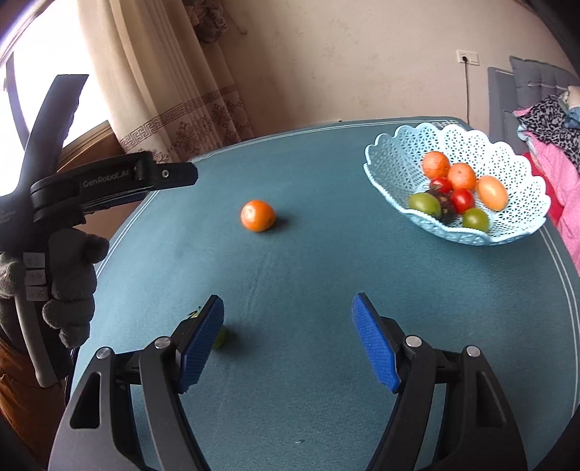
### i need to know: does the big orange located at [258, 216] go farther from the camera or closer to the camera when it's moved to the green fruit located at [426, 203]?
closer

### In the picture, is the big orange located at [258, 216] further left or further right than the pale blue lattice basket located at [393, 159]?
left

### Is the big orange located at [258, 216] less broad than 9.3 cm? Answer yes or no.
Yes.

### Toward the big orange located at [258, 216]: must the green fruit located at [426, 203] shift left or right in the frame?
left

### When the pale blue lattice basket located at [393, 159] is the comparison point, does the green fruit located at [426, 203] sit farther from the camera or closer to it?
closer

